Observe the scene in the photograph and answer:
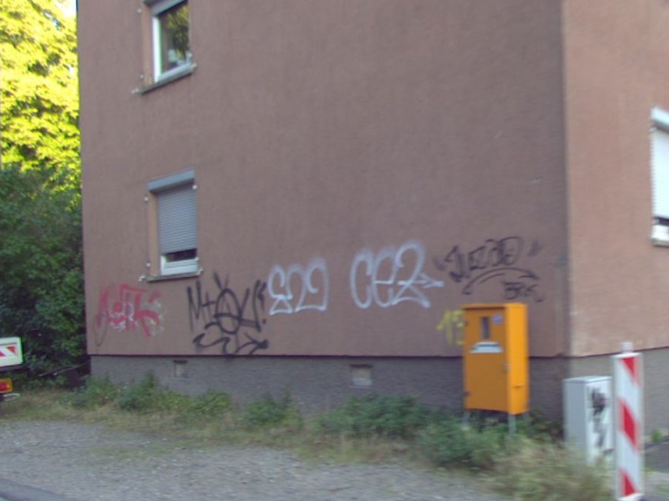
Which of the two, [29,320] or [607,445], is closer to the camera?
[607,445]

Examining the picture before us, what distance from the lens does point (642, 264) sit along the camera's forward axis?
7.71 m

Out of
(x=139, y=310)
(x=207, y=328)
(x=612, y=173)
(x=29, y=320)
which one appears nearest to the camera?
(x=612, y=173)

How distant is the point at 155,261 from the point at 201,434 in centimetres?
316

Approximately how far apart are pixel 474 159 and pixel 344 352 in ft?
8.77

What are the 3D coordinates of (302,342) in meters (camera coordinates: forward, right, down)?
(9.40, -0.38, 1.09)

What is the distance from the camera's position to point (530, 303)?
23.2ft

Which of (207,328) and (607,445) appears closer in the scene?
(607,445)

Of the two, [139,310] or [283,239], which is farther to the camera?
[139,310]

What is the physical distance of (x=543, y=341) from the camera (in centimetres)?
694

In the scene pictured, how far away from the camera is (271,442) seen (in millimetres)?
8851

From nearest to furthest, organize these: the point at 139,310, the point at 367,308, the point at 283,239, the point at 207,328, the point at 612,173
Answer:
the point at 612,173 < the point at 367,308 < the point at 283,239 < the point at 207,328 < the point at 139,310

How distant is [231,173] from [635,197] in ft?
17.2

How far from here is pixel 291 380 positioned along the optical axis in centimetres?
959

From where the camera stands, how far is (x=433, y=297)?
7.93 metres

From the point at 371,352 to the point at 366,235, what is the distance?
1.25m

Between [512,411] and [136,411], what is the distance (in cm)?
684

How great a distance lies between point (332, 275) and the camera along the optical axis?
9.05 m

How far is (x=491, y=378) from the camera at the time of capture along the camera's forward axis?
22.3ft

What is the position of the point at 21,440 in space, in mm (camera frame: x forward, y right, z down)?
(10855, -4226, 2528)

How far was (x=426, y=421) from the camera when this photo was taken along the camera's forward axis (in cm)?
787

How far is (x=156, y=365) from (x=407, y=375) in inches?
200

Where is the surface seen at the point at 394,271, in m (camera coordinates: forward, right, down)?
(8.34, 0.65, 0.23)
